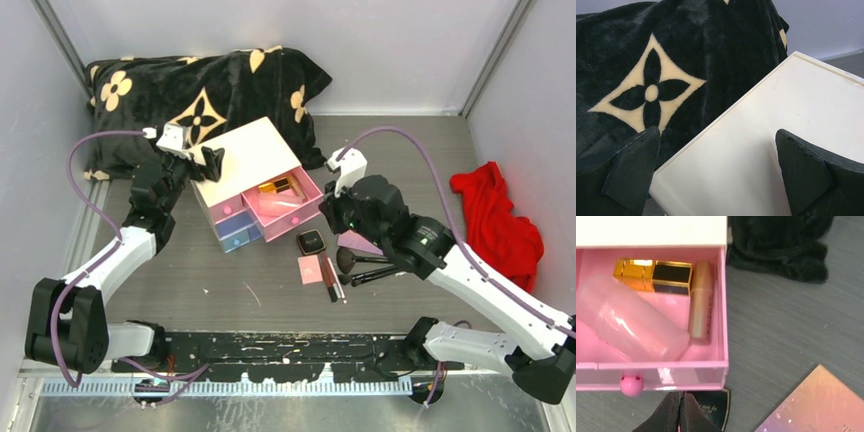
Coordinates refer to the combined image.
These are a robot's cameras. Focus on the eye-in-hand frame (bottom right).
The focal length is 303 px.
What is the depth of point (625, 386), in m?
0.23
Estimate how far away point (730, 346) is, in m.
0.45
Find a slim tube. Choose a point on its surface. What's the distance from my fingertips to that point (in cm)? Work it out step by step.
Where the fingertips would meet: pixel (677, 399), depth ≈ 14.9 cm
Slim tube: pixel (702, 303), depth ≈ 26.6 cm
Ahead = object depth - fingertip depth = 26.6 - 14.9 = 11.7 cm
Right of the fingertips ≈ 1.9 cm
Down from the fingertips ≈ -7.0 cm
Straight-line distance = √(ahead² + right² + down²) = √(11.7² + 1.9² + (-7.0)²) = 13.8 cm
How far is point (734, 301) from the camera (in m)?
0.47
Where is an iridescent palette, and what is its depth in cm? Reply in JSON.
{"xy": [838, 425], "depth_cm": 39.7}
